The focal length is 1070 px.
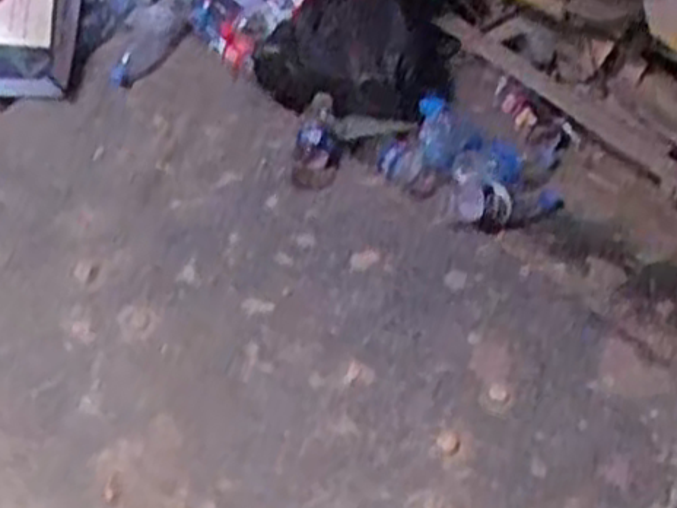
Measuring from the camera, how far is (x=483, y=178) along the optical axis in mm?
1557

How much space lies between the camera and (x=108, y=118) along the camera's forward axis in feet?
5.154

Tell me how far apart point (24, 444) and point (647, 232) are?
947 mm

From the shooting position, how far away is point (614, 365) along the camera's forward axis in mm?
1495

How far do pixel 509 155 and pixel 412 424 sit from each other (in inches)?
17.41

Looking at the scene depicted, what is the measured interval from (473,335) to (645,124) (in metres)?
0.390

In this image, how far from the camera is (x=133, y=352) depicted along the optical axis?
1510 millimetres

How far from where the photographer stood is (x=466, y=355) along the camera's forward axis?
1523 mm

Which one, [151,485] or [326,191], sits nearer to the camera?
[151,485]

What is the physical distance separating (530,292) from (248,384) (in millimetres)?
424

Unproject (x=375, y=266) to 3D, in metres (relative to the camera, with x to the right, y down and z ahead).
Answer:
(0.053, 0.017, 1.524)

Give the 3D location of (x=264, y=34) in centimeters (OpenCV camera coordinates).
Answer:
(-11.1, -33.2, 160.5)

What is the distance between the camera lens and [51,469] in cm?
142.5

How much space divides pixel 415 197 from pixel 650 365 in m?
0.446

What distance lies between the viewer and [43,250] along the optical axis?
1.516m

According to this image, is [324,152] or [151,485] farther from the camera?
[324,152]

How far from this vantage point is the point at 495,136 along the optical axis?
1.582 m

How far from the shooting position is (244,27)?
159.0cm

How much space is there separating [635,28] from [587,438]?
57.1 centimetres

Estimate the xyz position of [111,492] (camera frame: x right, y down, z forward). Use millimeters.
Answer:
(-299, 314, 1419)
